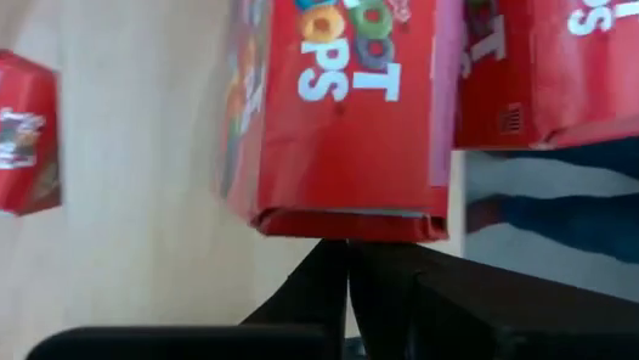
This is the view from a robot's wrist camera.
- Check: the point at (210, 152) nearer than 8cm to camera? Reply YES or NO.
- NO.
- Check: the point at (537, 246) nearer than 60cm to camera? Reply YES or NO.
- NO.
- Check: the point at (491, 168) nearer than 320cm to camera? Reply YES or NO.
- YES.
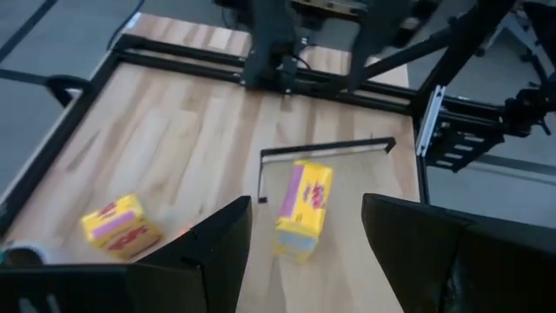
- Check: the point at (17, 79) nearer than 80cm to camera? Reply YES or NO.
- NO.
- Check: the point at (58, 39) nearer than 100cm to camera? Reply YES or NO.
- NO.
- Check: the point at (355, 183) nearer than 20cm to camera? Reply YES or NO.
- NO.
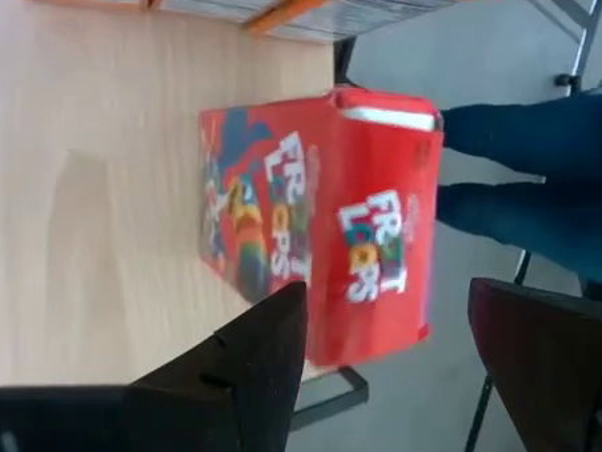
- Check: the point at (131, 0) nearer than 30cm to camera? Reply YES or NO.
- YES.
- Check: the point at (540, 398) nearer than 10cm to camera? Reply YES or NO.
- YES.
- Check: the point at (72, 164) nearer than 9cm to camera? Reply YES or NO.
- NO.
